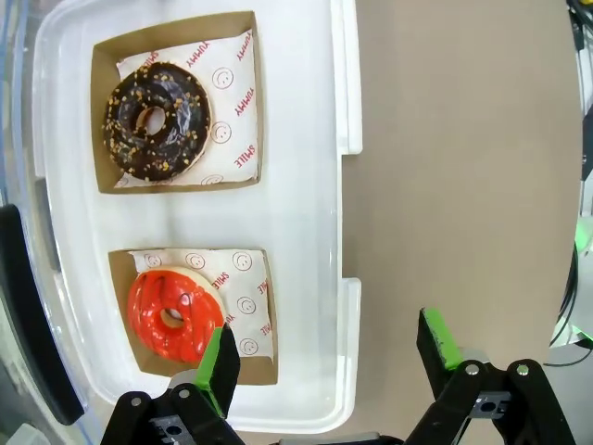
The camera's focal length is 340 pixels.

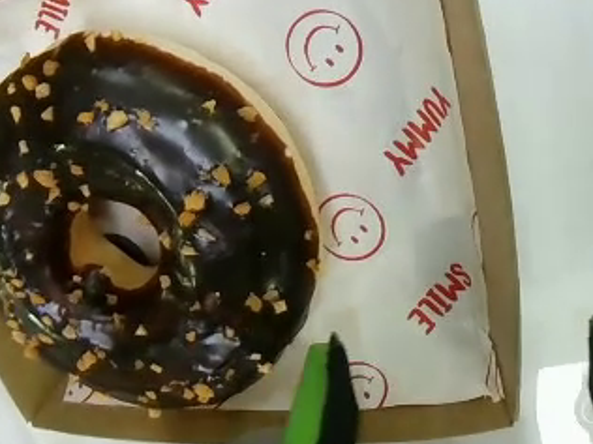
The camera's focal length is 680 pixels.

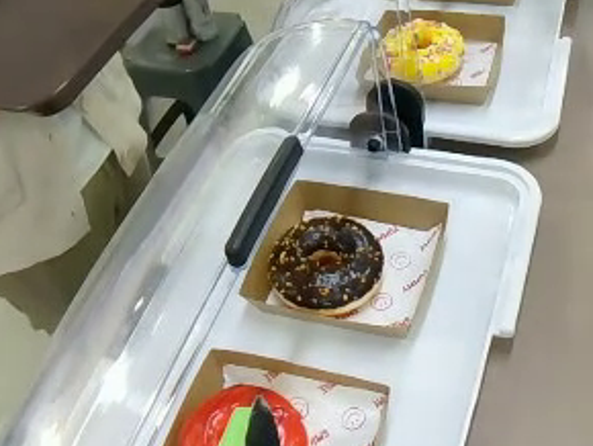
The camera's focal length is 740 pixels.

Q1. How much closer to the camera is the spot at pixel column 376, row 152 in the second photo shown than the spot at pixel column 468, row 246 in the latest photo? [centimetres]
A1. 45.2 centimetres

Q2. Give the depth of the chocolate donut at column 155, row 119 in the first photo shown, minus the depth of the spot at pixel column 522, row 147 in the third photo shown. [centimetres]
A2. -44.2 centimetres

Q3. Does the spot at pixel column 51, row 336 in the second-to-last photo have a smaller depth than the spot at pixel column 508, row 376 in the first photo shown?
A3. nope

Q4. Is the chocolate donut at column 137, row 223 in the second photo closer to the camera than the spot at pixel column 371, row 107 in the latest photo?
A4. yep

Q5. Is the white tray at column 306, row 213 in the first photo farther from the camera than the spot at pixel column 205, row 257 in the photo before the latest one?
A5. yep

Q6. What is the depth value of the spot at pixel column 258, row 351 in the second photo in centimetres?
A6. 15.4 centimetres

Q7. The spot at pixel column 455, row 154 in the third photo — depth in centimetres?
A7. 69.0 centimetres

